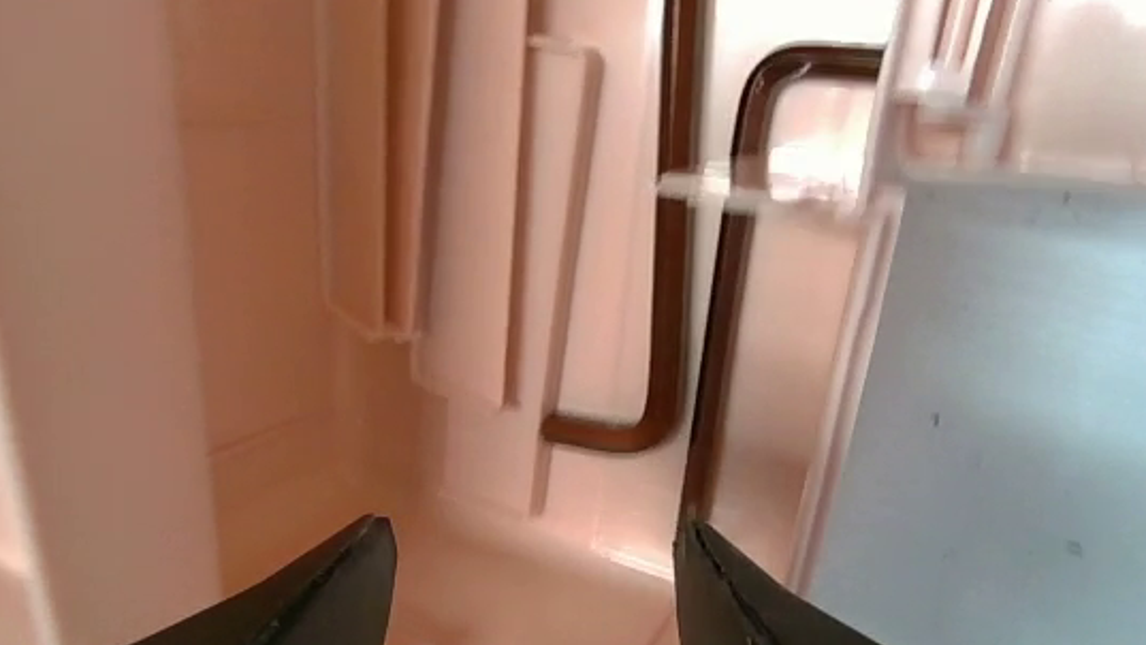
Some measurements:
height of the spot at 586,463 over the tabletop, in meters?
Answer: 0.000 metres
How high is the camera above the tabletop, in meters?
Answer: 0.246 metres
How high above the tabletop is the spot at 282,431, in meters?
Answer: 0.028 metres
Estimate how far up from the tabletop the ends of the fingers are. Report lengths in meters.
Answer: 0.128 metres
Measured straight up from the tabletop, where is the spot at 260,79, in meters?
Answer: 0.026 metres
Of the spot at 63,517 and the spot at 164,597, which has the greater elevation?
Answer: The spot at 63,517
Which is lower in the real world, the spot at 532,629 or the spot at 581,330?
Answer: The spot at 581,330
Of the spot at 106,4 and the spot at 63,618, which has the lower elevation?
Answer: The spot at 106,4
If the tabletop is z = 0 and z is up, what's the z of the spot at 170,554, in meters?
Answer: 0.130 metres
